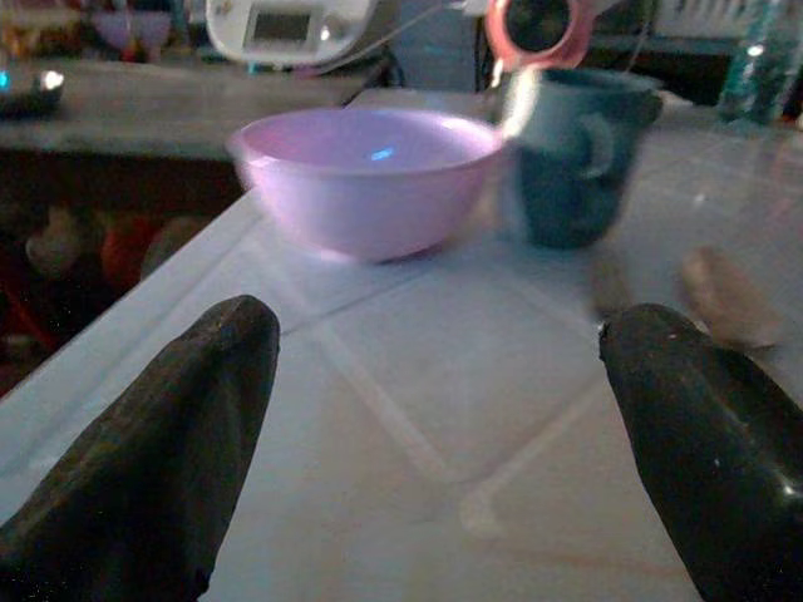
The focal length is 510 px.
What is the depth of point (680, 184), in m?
0.394
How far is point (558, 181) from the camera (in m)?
0.254
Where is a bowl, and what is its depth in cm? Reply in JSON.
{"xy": [118, 28], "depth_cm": 92.3}
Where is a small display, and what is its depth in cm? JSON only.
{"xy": [289, 28], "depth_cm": 79.8}
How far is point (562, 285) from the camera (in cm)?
23.8
